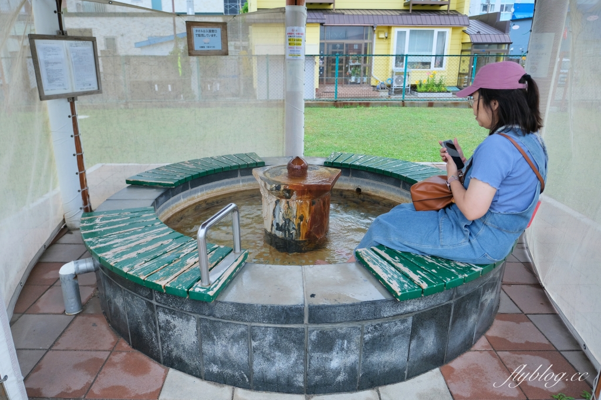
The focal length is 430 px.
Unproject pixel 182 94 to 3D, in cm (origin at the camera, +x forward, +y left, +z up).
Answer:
(599, 164, 147)

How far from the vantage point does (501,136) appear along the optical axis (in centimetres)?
222

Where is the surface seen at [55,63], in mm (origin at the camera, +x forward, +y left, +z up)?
(3895, 2215, 1239)

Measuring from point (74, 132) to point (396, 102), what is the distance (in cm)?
1291

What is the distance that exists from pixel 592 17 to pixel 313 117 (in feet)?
34.3

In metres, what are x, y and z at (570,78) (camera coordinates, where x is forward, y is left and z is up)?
(3.45, -2.17, 0.98)

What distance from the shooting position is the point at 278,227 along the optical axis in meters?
4.03

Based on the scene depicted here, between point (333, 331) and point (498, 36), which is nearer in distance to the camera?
point (333, 331)

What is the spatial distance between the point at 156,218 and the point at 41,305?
1.05 meters

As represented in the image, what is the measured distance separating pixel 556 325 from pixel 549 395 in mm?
817

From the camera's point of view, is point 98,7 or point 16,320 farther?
point 98,7

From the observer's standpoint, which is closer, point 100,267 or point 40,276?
point 100,267

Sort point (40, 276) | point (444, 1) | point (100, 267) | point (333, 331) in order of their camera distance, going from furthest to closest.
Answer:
point (444, 1) → point (40, 276) → point (100, 267) → point (333, 331)

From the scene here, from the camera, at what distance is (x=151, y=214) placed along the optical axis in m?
3.52

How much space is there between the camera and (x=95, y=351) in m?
2.74

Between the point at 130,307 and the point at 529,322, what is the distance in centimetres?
275

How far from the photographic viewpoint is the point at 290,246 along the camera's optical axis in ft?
13.1

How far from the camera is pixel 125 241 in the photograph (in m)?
2.96

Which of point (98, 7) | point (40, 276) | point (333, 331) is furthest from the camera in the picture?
point (98, 7)

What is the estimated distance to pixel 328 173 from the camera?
4.18 m

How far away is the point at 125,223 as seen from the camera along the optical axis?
10.8 ft

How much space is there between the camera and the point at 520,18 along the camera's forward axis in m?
28.2

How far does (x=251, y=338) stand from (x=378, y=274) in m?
0.80
